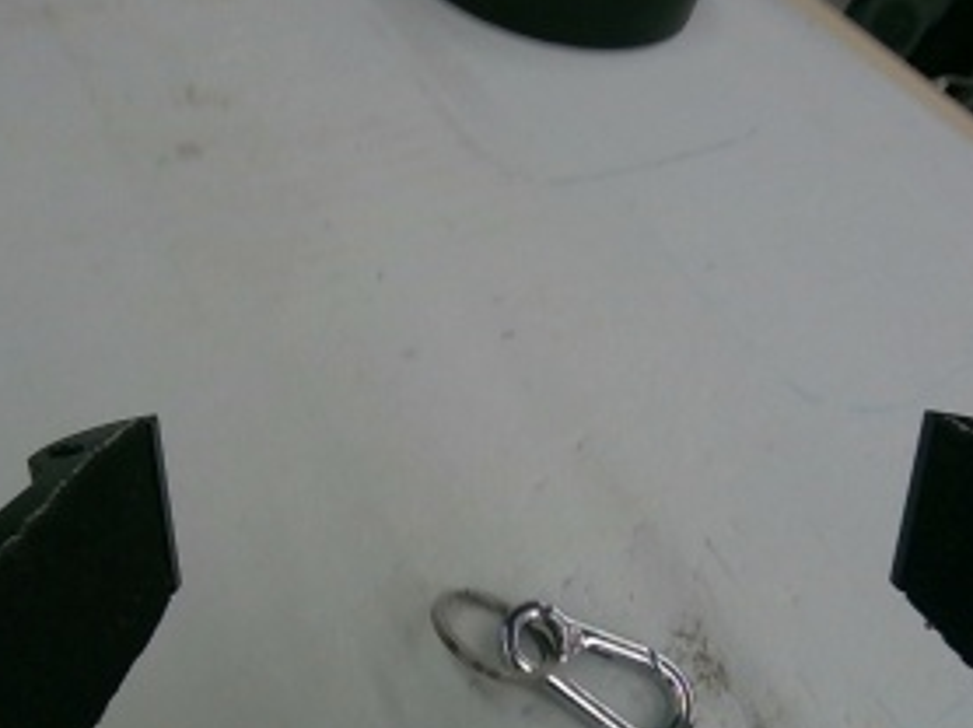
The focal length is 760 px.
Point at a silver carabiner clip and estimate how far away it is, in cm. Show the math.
Pixel: (561, 635)
Endpoints: (437, 599), (691, 726)
Size in pixels = √((691 - 437)² + (726 - 599)²) = 284 px
True size ≈ 6.4 cm
Distance = focal length · true size / size in pixels = 760 · 6.4 / 284 = 17.1 cm
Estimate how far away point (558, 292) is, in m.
0.251
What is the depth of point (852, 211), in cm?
30.7
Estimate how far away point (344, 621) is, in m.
0.177
